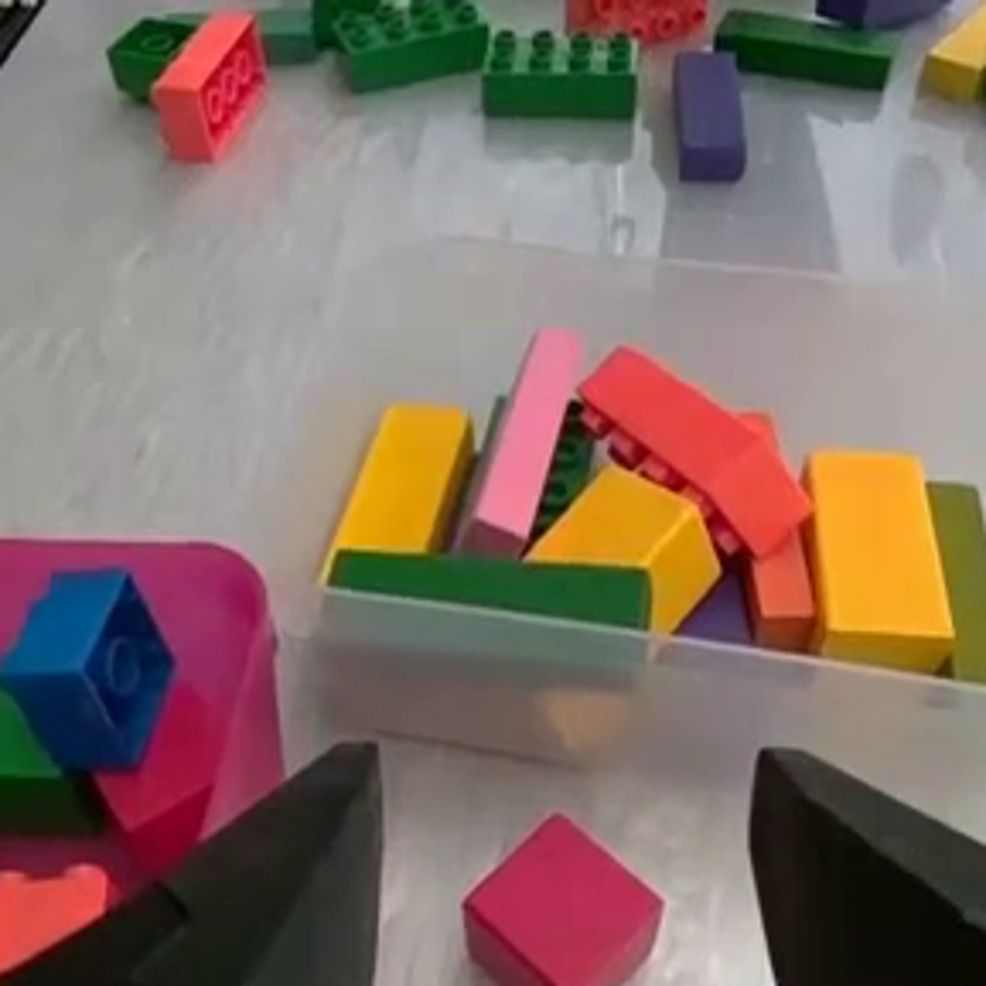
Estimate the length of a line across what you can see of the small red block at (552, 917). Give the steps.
Actual size ≈ 3.4 cm
Edges: (498, 863), (618, 983)
Size in pixels = √((618 − 498)² + (983 − 863)²) = 170 px
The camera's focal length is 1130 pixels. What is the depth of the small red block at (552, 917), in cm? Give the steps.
Distance = focal length × actual size ÷ size in pixels = 1130 × 3.4 ÷ 170 = 22.6 cm
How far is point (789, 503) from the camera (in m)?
0.280
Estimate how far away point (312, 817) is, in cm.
8.7
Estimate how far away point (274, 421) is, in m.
0.367
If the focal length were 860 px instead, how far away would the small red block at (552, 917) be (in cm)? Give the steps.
Distance = focal length × actual size ÷ size in pixels = 860 × 3.4 ÷ 170 = 17.2 cm
